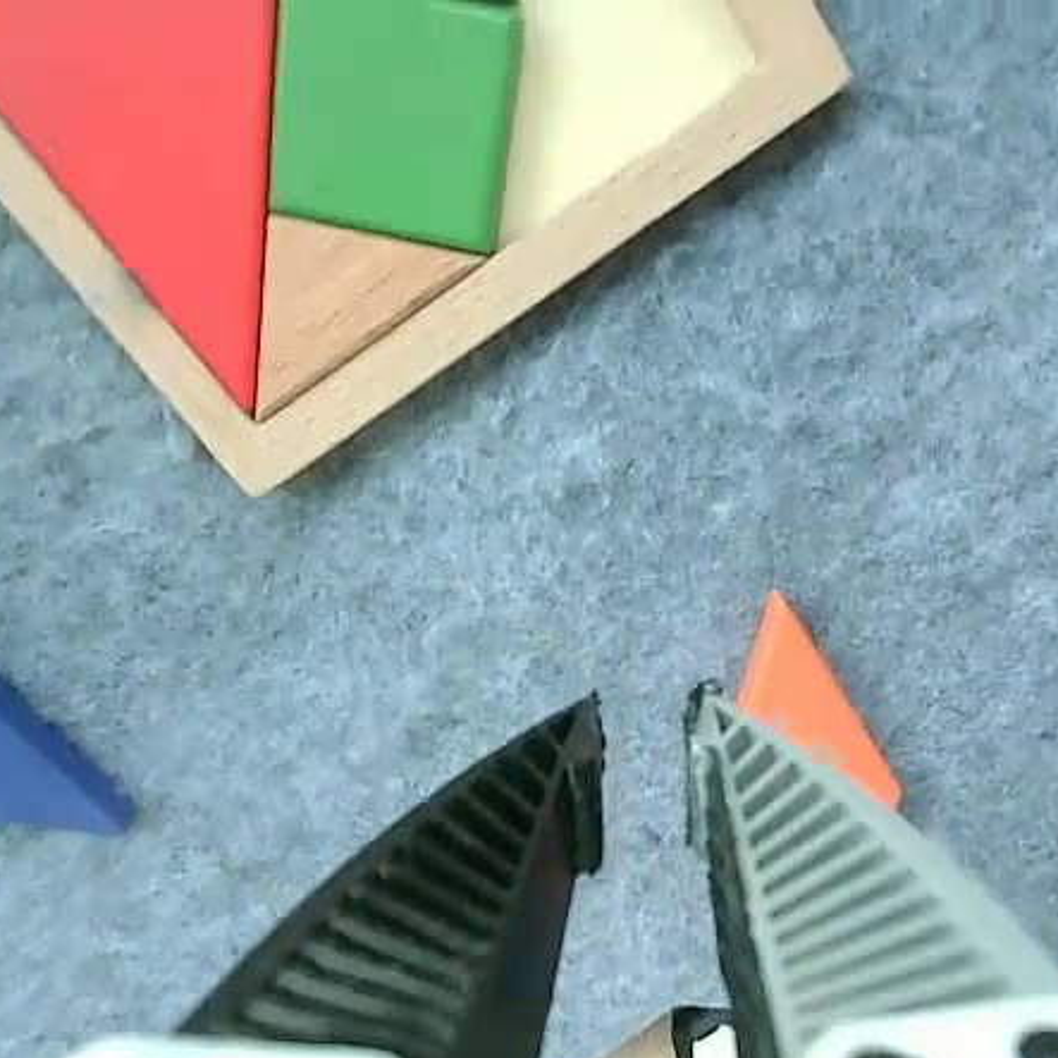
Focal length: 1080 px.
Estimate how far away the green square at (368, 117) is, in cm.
16.3
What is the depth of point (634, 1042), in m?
0.241
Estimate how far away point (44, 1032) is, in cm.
24.2
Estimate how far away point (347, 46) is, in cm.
16.1
